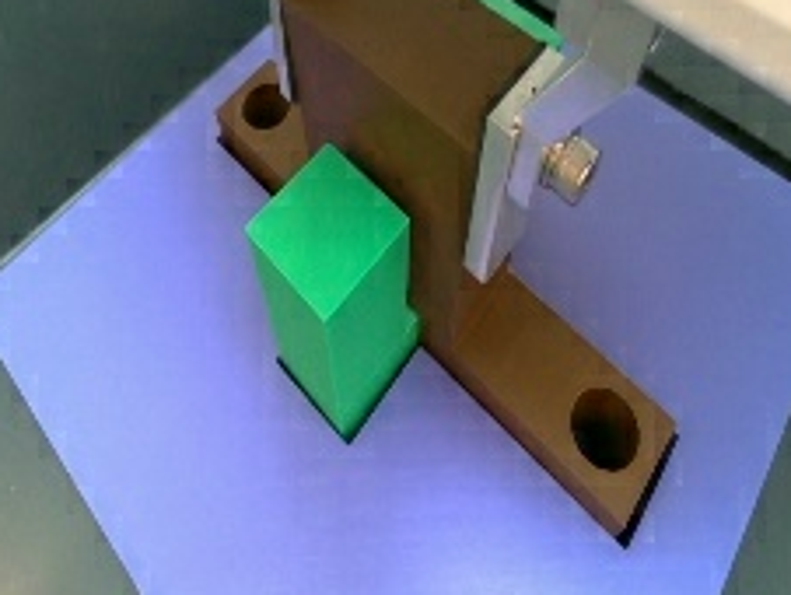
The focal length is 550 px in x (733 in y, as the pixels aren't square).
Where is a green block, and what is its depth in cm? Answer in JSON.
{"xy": [330, 250], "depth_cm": 13.5}
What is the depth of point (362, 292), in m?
0.134
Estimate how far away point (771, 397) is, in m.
0.169
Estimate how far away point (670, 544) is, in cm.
15.2
